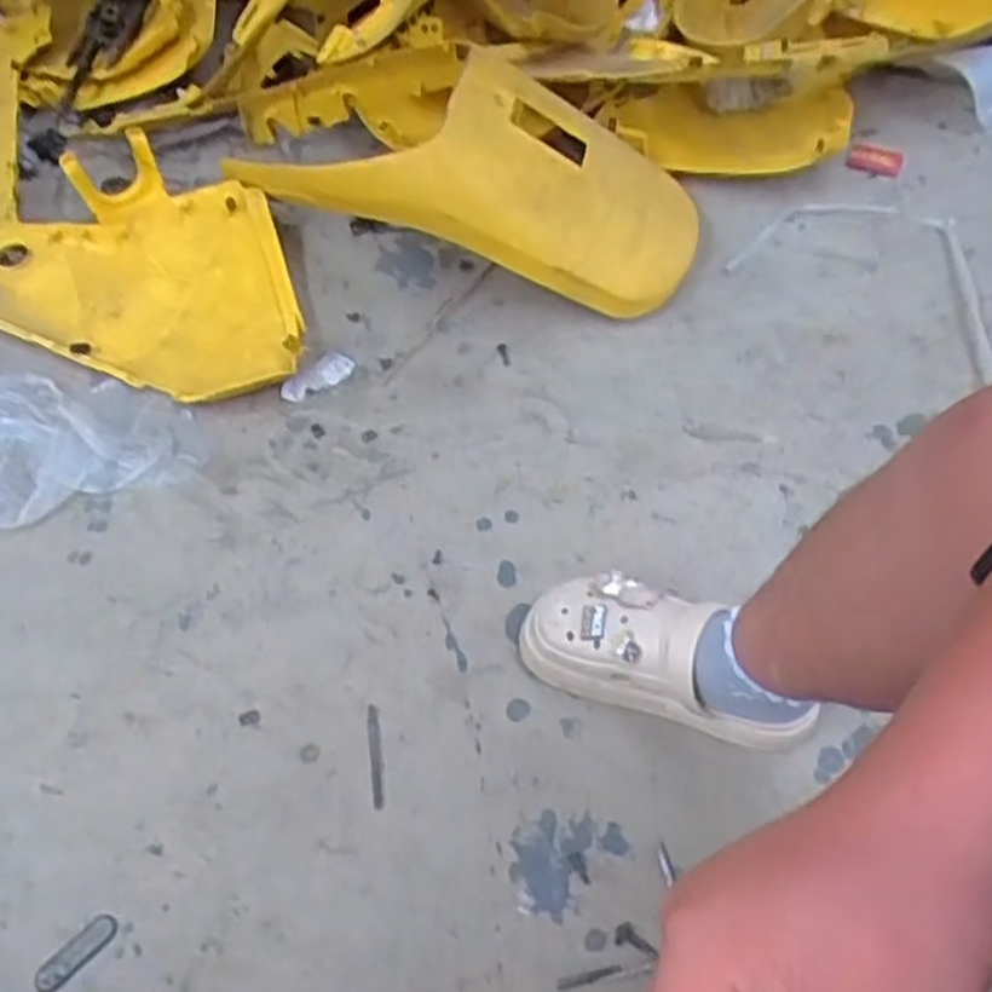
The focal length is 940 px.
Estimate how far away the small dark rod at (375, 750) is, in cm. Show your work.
Edges: (371, 704), (380, 809)
Actual size: about 9.5 cm
Size in pixels = sqrt((380 - 371)^2 + (809 - 704)^2) = 105 px
Distance = focal length * actual size / size in pixels = 940 * 9.5 / 105 = 85.0 cm
